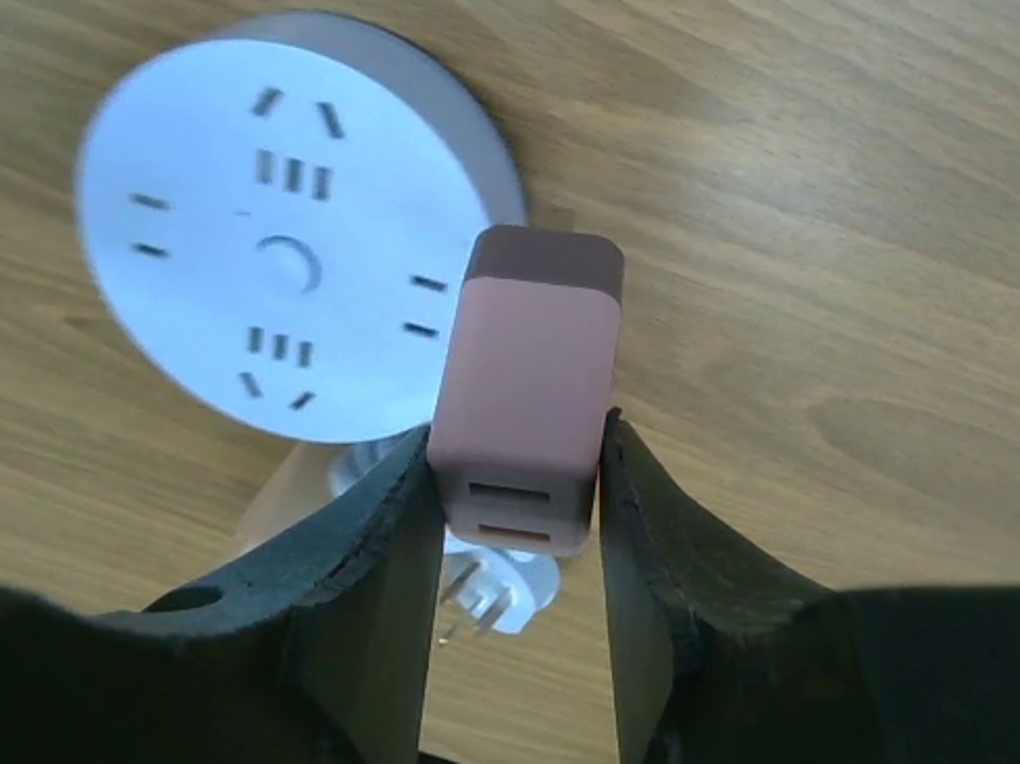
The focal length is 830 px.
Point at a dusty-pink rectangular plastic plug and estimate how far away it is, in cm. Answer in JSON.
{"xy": [527, 386], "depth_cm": 12.5}
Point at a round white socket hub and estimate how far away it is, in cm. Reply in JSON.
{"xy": [290, 182], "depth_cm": 17.4}
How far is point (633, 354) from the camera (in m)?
0.226
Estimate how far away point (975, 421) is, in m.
0.225
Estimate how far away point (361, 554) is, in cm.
9.0
